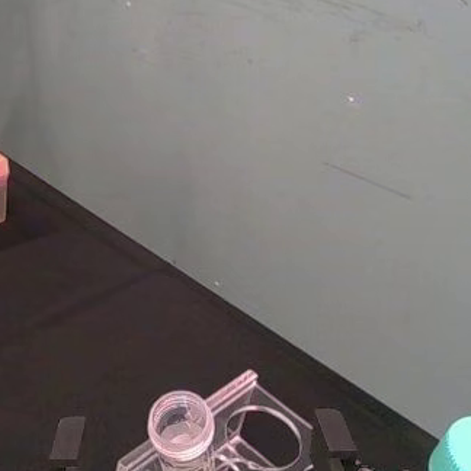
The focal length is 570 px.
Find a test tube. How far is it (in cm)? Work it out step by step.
Position in the image: (182, 428)
Edge pixels: (160, 459), (212, 457)
Size in the image = √((212 − 160)² + (459 − 457)²) = 52 px
Physical size ≈ 1.5 cm
Distance = focal length × physical size / size in the image = 570 × 1.5 / 52 = 16.4 cm
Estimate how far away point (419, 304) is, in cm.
69.8
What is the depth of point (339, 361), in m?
0.810
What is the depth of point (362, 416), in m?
0.339
